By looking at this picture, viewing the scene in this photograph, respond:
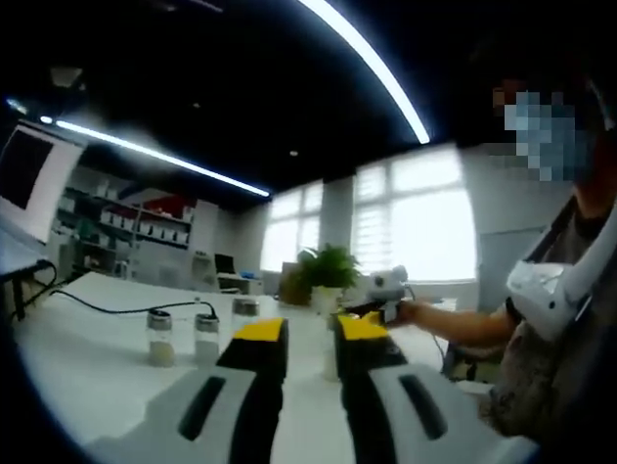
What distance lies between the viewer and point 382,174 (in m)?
2.830

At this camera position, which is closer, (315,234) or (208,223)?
(315,234)

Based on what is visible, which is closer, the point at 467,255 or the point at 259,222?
the point at 467,255

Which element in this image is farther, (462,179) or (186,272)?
(462,179)

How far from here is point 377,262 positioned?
2.611 m

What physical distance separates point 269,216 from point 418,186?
3.397m

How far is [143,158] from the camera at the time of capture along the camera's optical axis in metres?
3.368

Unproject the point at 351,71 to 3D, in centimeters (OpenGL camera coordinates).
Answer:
(45.2, 169.7, -164.4)

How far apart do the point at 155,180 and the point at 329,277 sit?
17.224ft

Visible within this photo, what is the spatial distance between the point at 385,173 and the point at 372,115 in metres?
0.908

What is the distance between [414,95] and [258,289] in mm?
3422

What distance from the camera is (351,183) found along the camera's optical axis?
3240mm

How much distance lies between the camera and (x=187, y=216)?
4.516 metres

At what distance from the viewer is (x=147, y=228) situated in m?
3.701

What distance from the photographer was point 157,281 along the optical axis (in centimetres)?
115.0

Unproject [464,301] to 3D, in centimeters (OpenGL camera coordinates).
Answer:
(169.5, -75.9, -164.2)

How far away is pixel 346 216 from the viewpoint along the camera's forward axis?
3.166m

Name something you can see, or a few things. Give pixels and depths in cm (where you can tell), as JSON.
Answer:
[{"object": "bottle", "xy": [330, 363], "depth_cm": 28.2}, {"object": "potted plant", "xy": [327, 270], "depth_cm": 109.6}, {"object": "table", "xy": [83, 378]}]
